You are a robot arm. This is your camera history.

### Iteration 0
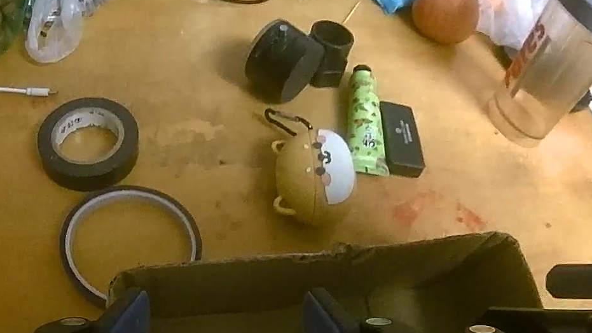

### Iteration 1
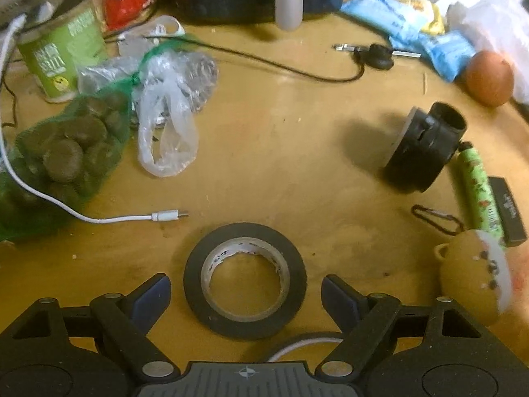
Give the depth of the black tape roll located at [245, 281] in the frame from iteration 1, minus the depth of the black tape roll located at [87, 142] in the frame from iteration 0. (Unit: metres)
-0.140m
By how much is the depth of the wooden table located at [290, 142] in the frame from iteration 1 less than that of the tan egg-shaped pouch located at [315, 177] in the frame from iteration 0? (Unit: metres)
0.070m
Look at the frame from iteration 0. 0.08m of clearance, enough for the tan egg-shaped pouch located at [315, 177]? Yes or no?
yes
